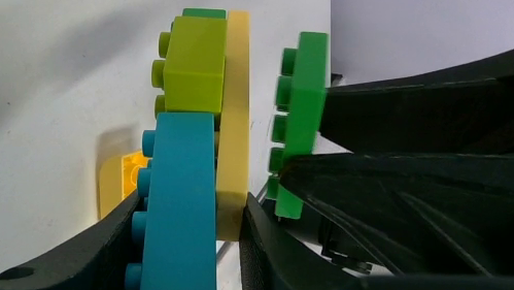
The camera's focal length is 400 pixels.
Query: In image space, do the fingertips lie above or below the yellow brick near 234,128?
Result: Below.
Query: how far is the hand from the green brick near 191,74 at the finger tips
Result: 50 mm.
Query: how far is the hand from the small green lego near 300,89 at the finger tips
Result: 61 mm.
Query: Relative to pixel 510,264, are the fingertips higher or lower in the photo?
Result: Higher.
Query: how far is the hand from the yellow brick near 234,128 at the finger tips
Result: 36 mm.
